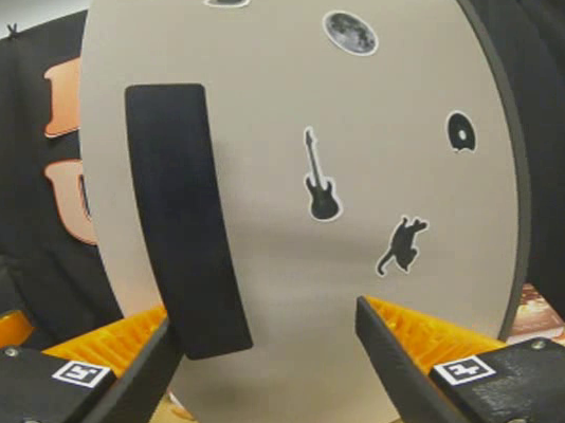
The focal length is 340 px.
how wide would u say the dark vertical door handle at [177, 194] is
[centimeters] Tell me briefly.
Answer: About 3.1 centimeters across.
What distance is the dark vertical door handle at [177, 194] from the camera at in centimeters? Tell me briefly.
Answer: Depth: 11.9 centimeters.
